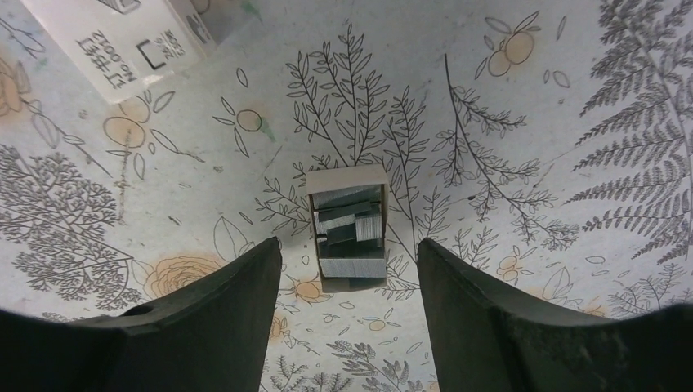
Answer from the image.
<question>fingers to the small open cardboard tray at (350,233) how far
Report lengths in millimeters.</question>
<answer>roughly 12 mm</answer>
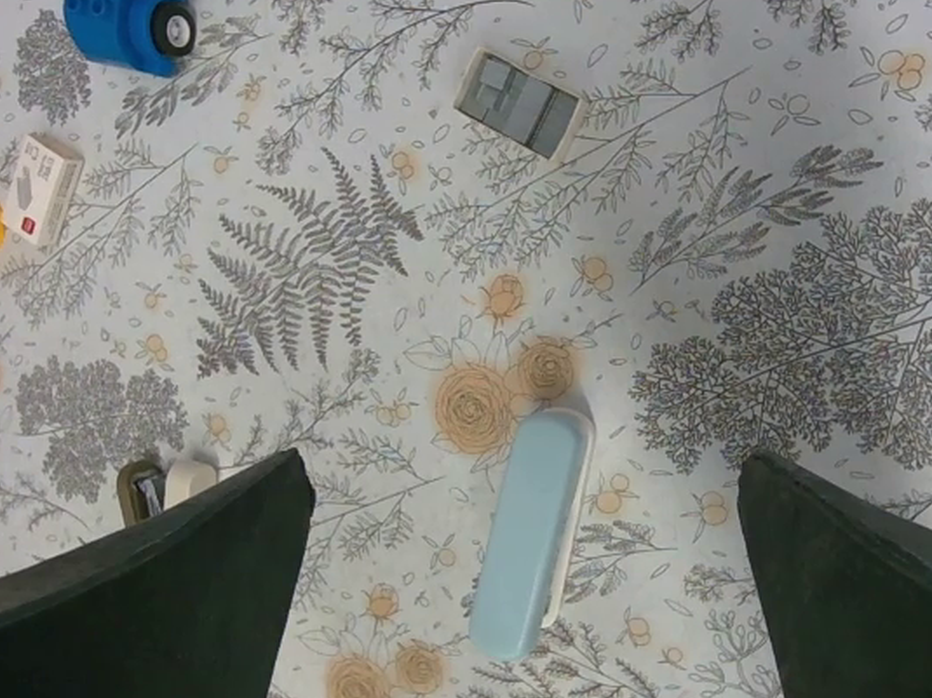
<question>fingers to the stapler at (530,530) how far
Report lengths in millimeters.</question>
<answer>roughly 172 mm</answer>
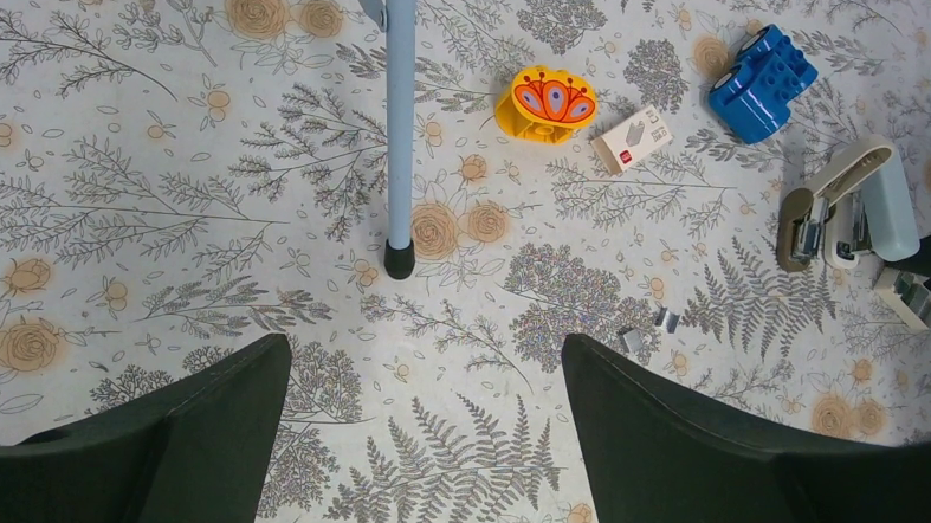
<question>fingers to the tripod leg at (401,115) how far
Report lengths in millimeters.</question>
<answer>roughly 138 mm</answer>
